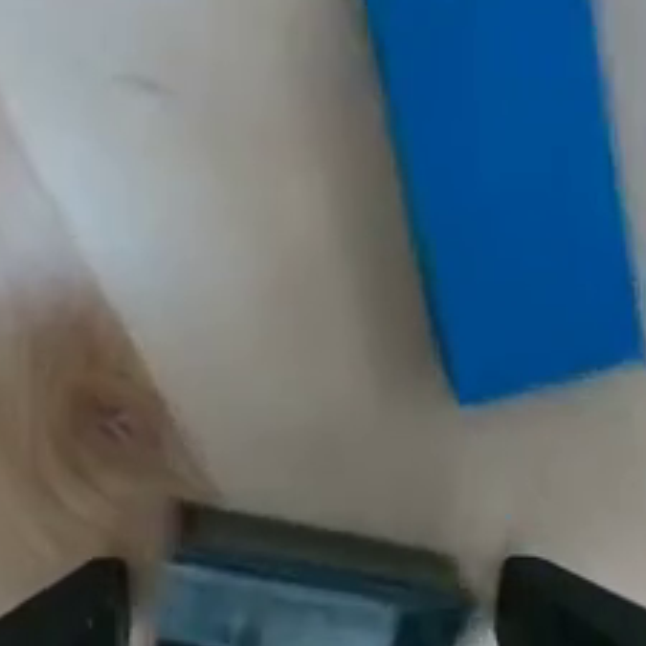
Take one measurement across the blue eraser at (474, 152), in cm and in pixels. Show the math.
Physical span ~ 2.1 cm
Edge pixels: (398, 164), (611, 131)
Apparent span = sqrt((611 - 398)**2 + (164 - 131)**2) = 216 px
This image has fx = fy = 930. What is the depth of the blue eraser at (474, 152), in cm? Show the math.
Depth = focal length * physical span / apparent span = 930 * 2.1 / 216 = 9.0 cm
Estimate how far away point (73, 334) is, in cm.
10.5
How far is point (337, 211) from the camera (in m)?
0.102
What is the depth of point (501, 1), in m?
0.089
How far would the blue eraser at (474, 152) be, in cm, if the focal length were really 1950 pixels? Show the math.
Depth = focal length * physical span / apparent span = 1950 * 2.1 / 216 = 19.0 cm
